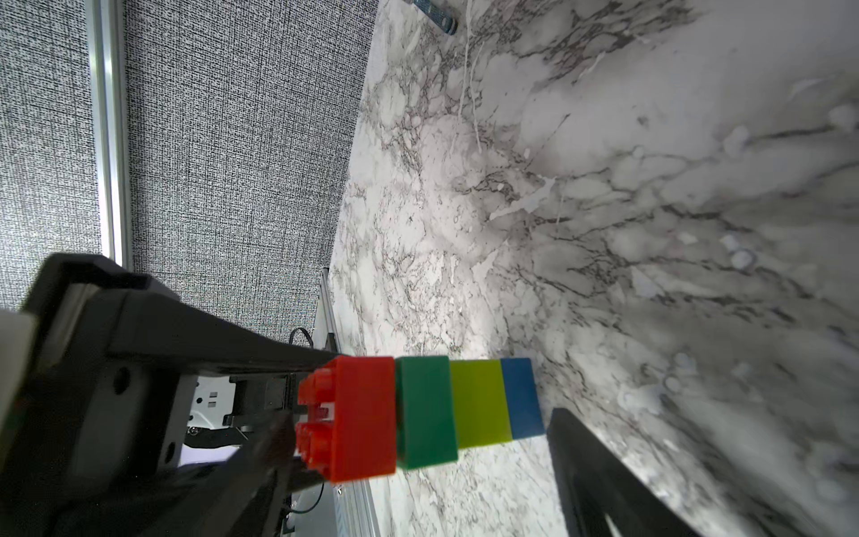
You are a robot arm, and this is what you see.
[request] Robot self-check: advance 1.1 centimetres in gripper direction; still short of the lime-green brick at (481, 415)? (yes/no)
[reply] Yes
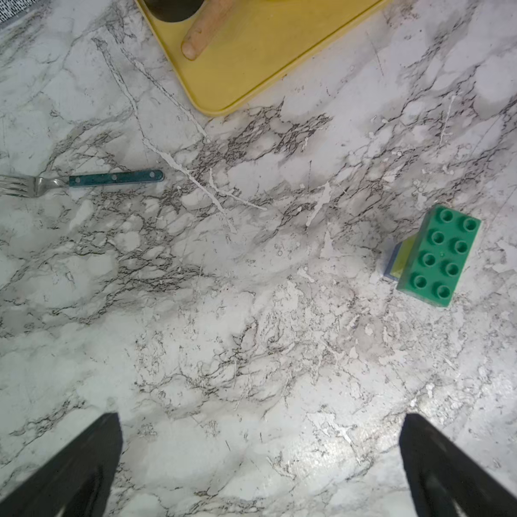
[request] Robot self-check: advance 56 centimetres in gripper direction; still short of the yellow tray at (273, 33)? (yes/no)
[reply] No
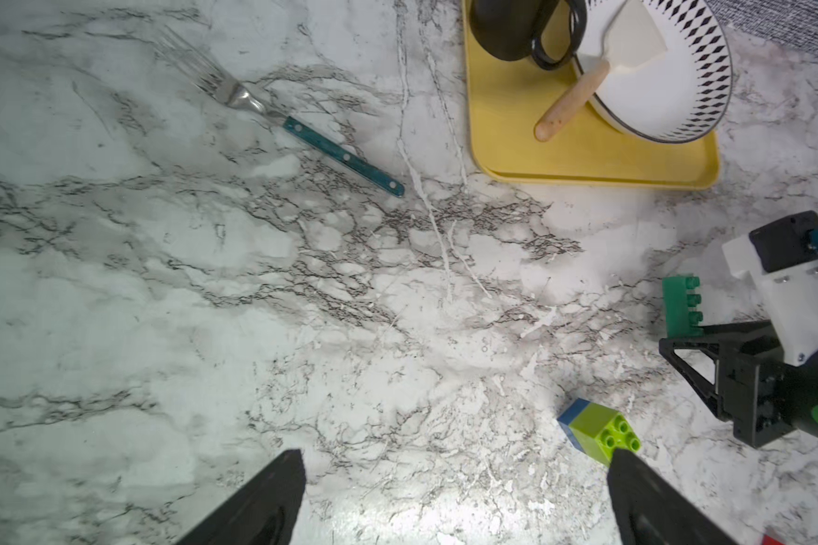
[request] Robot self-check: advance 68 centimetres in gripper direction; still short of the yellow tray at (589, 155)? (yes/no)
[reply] No
